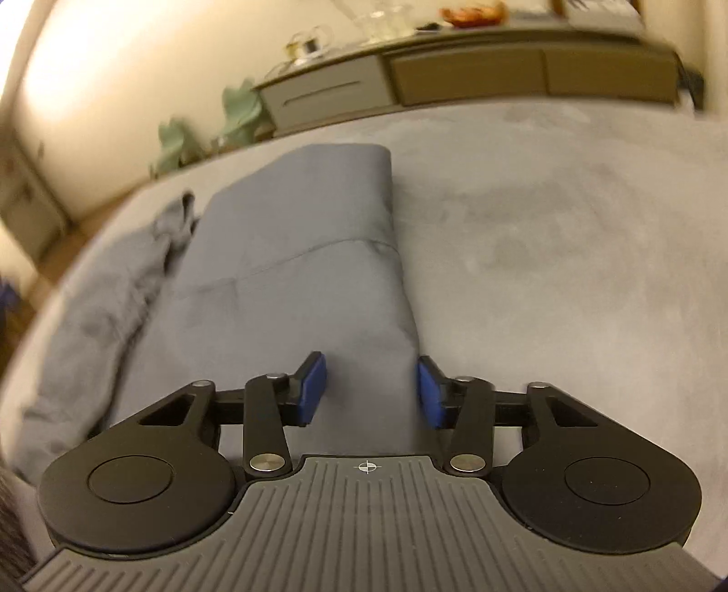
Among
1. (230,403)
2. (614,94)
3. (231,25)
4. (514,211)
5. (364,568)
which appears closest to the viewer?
(364,568)

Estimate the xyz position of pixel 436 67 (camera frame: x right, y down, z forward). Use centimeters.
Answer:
(24.1, -87.0, 102.3)

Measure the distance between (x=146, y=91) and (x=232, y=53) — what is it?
79.1 centimetres

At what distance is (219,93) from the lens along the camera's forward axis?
157.9cm

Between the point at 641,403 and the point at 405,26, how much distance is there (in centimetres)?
146.7

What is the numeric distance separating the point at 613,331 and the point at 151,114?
2.644 metres

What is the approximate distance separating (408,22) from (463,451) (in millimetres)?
1499

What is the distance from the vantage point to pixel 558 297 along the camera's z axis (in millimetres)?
190

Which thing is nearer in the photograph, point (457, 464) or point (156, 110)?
point (457, 464)

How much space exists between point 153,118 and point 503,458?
104.12 inches

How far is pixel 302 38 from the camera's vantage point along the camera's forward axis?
4.184 ft

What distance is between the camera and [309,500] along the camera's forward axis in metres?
0.055

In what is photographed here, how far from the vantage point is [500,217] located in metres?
0.248

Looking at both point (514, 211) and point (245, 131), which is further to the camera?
point (245, 131)

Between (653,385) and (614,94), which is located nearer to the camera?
(653,385)

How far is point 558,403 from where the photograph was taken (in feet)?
0.270

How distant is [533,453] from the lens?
6.3 centimetres

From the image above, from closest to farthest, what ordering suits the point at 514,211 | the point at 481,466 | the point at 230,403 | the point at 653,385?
the point at 481,466 → the point at 230,403 → the point at 653,385 → the point at 514,211

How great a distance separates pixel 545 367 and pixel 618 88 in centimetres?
131.5

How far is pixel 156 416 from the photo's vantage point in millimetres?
74

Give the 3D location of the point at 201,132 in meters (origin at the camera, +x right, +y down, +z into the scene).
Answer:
(-1.107, -1.112, 1.820)

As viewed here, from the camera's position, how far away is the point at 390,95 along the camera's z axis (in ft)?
3.916

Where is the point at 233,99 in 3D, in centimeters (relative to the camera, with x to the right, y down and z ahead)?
(-76.7, -114.0, 154.1)
